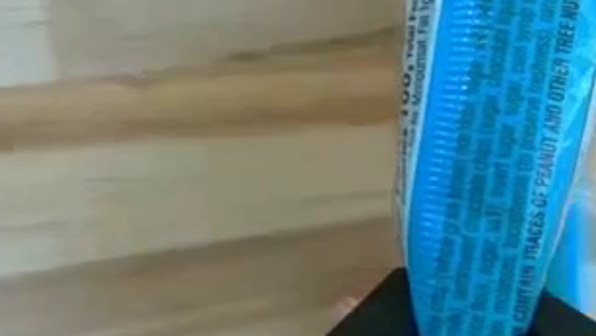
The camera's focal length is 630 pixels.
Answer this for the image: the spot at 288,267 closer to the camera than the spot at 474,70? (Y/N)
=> N.
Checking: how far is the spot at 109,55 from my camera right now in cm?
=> 15.9cm.
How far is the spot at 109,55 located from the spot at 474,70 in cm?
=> 10.7cm.
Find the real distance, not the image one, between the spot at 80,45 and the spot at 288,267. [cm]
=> 7.3cm.
